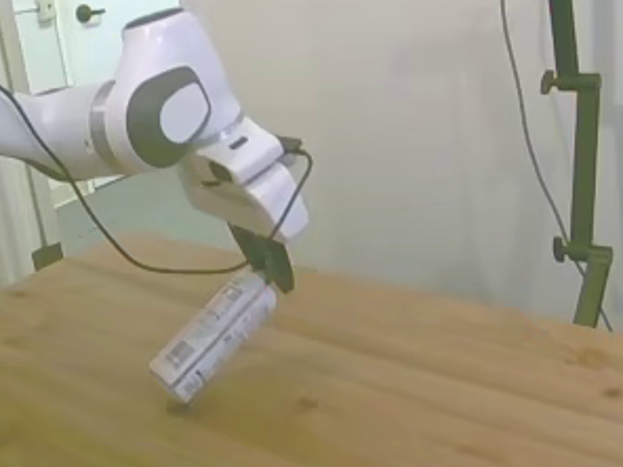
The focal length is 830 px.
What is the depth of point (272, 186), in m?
0.82
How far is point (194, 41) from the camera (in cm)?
81.6
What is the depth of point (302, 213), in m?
0.84
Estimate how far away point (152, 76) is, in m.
0.76
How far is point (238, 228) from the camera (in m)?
0.94
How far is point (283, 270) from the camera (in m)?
0.93
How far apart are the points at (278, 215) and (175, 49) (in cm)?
19.3
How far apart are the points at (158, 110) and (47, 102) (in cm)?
13.1
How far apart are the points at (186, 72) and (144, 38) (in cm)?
5.2
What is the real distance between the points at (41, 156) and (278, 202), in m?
0.24
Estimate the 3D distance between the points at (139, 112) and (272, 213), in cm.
17.5
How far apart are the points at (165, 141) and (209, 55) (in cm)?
12.1
